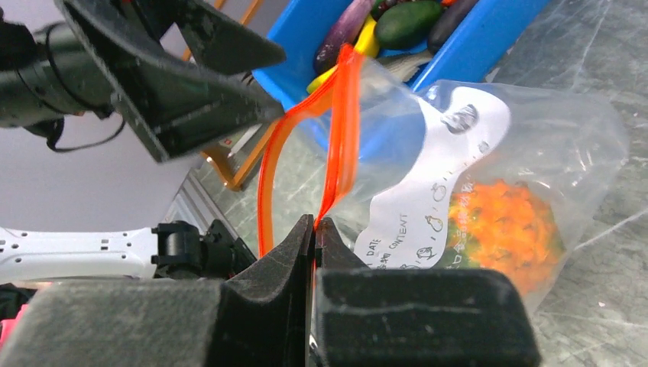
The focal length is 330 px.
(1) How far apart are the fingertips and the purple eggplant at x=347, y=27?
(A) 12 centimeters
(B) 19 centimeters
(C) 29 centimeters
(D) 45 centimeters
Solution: (D) 45 centimeters
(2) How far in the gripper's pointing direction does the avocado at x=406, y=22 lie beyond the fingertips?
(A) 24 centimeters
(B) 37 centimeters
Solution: (B) 37 centimeters
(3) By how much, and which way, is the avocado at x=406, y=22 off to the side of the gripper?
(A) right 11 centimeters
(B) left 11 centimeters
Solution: (A) right 11 centimeters
